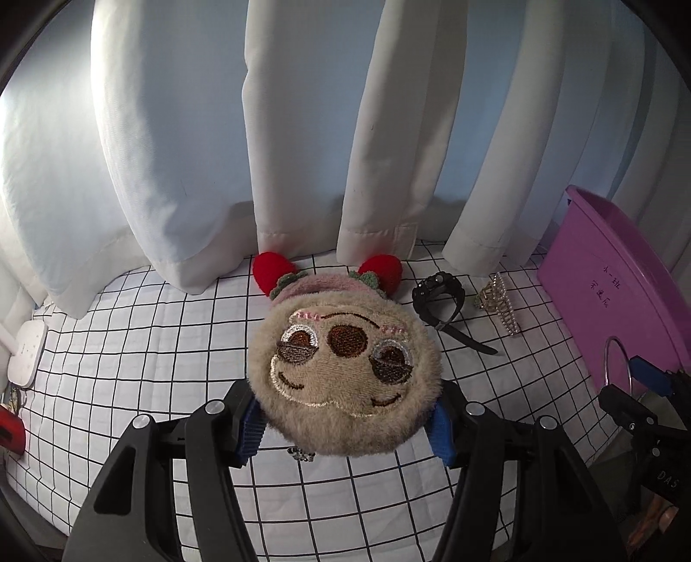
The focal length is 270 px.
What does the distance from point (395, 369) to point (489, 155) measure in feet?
1.006

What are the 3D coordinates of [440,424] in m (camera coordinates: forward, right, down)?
(0.075, 0.031, 0.045)

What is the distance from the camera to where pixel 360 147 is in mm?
233

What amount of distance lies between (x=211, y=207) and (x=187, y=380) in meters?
0.206

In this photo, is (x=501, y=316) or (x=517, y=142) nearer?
(x=517, y=142)

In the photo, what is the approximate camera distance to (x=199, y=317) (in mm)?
307

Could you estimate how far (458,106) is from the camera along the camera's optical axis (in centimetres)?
25.9

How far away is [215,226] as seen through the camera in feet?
0.994

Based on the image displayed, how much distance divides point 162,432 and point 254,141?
0.791ft

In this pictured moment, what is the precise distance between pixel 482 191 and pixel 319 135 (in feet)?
0.696

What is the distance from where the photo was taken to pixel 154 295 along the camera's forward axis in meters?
0.318

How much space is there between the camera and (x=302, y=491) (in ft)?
0.631

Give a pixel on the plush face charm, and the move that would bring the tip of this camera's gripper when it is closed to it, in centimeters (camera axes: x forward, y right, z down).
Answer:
[342,366], offset (-5.1, 0.0, -1.1)

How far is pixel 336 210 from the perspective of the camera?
347mm

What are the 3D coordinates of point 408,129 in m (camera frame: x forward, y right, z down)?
(0.228, 0.064, -0.161)

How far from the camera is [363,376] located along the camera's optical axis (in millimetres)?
79

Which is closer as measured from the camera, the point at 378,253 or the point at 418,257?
the point at 378,253

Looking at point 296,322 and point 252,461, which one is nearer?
point 296,322
